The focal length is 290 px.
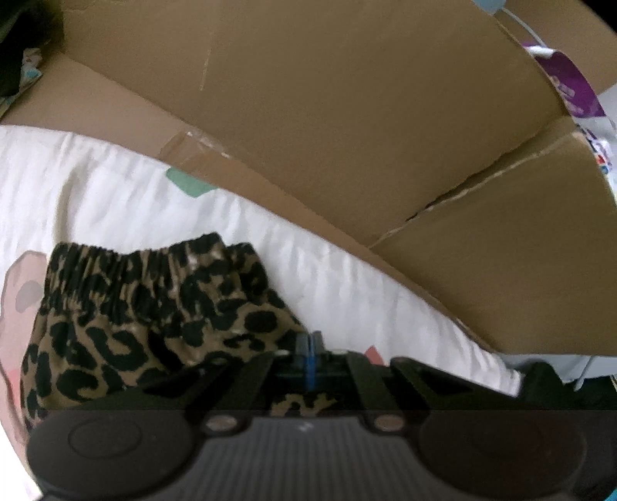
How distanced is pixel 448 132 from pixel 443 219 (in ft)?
0.222

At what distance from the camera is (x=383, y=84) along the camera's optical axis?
0.164m

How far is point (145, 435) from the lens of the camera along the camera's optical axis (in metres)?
0.049

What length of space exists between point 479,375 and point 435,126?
0.261 metres

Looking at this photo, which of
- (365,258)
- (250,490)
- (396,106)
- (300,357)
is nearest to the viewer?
(250,490)

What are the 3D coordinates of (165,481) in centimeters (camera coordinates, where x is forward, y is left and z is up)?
(3.7, 2.7, -4.1)

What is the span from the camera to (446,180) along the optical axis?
0.175m

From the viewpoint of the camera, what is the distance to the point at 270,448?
0.051 m

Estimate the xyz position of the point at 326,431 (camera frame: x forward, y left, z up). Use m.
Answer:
(0.056, -0.004, -0.037)

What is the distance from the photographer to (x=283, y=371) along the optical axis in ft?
0.311

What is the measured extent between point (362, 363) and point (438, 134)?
0.151m

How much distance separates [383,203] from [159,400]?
220 millimetres

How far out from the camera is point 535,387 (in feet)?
0.864

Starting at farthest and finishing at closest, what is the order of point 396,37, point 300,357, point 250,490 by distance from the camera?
point 396,37
point 300,357
point 250,490

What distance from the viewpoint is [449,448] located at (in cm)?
4.6

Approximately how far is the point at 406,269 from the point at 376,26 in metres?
0.213

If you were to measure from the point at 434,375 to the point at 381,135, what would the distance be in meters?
0.175

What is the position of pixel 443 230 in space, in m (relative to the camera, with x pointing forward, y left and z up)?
(0.202, -0.103, 0.027)

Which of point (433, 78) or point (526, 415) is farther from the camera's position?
point (433, 78)

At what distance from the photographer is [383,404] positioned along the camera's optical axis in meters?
0.067

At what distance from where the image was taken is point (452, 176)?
16.9 centimetres

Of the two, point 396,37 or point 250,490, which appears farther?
point 396,37

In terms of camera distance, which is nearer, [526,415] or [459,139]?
[526,415]
